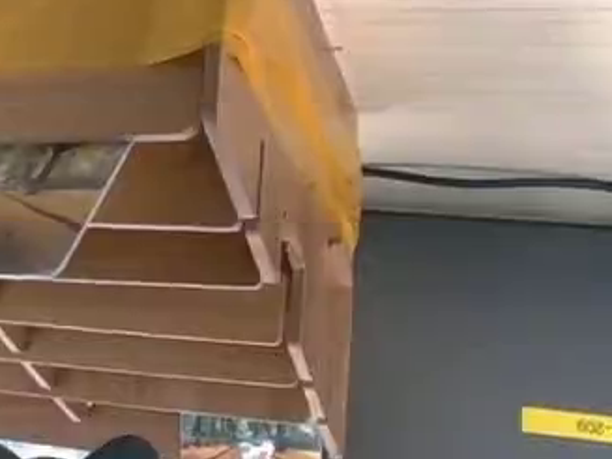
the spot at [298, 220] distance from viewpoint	23 centimeters
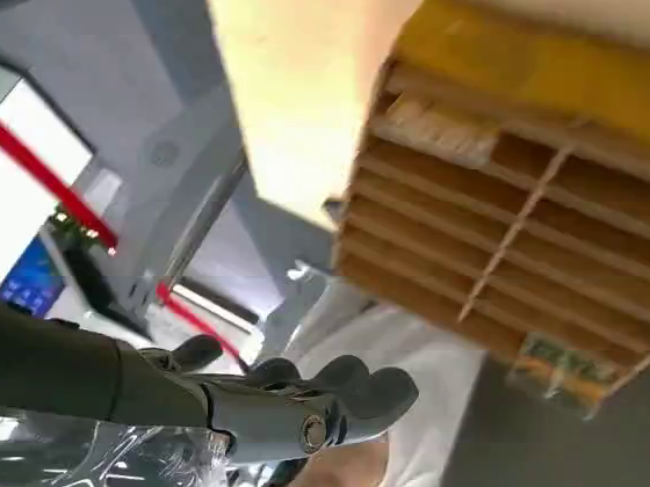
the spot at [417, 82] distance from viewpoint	27 centimeters
